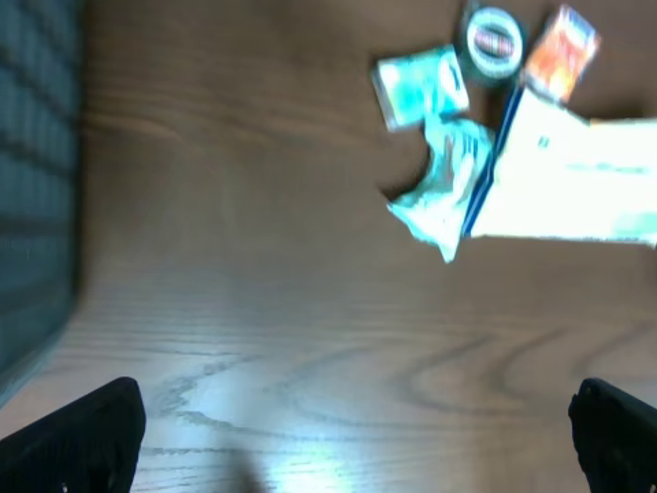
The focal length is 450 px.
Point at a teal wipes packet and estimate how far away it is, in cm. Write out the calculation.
Location: (419, 80)
Edge pixels: (377, 98), (460, 75)
Span in pixels = √((460 - 377)² + (98 - 75)²) = 86 px
Actual span ≈ 7.6 cm
Distance = focal length · actual span / span in pixels = 450 · 7.6 / 86 = 39.8 cm
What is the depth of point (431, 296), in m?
0.415
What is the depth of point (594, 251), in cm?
45.9
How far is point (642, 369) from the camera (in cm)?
47.6
